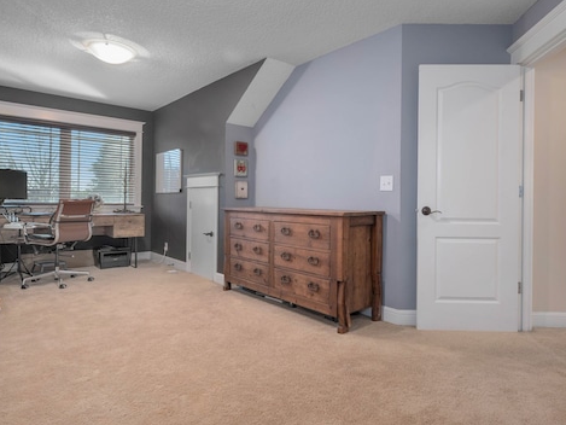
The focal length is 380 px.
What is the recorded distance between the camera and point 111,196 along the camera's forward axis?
6404 millimetres

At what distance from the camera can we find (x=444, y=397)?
1.78 m

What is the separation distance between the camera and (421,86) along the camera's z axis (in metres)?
2.92

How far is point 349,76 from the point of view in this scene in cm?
359

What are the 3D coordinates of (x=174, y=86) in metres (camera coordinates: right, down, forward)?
(-1.40, -1.64, 5.33)

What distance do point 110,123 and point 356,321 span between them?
5125 mm

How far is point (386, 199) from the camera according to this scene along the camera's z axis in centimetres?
317

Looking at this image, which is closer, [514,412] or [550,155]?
[514,412]

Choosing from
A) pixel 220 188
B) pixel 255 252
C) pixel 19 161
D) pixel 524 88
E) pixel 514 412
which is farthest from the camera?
pixel 19 161

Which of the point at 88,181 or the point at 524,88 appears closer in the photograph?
the point at 524,88

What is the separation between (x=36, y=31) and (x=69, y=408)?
3.38 meters

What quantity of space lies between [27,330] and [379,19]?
3.62 metres

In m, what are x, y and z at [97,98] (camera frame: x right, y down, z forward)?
(-2.69, -1.65, 6.07)

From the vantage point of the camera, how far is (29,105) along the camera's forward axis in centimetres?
574

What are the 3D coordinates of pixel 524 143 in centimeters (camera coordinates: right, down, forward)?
(184, -53, 276)

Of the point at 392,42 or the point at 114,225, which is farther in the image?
the point at 114,225

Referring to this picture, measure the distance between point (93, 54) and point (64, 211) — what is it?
69.7 inches

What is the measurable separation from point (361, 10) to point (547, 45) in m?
1.34

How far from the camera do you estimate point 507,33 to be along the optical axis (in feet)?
9.64

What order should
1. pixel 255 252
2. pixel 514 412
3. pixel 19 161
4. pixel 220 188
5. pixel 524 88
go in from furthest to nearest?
pixel 19 161 → pixel 220 188 → pixel 255 252 → pixel 524 88 → pixel 514 412

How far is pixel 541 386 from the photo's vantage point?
6.06 feet

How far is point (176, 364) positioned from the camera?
7.62ft

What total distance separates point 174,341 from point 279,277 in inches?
43.2
